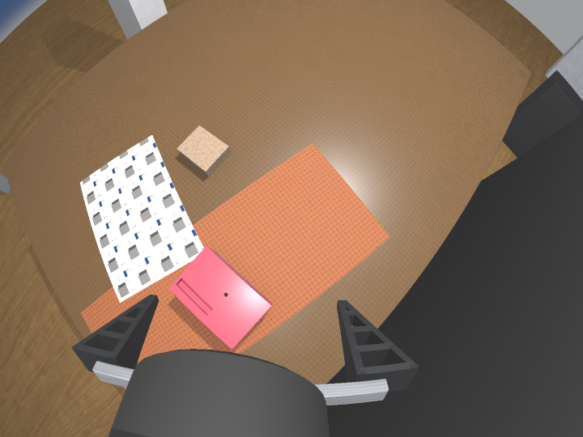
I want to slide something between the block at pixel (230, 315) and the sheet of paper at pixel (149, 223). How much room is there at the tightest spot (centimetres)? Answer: 1cm
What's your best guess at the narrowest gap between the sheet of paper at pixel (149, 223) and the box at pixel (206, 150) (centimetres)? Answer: 4cm
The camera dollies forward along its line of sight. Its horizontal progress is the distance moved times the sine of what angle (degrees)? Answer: 14 deg
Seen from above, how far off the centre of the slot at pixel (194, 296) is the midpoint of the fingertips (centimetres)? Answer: 12cm
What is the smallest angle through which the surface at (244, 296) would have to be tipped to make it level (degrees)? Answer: 0 deg
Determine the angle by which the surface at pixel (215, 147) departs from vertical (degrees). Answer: 90 deg
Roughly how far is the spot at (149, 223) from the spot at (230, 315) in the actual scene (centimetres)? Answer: 25cm
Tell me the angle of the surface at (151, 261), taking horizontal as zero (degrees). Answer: 0 deg
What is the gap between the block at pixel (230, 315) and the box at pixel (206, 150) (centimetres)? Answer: 15cm
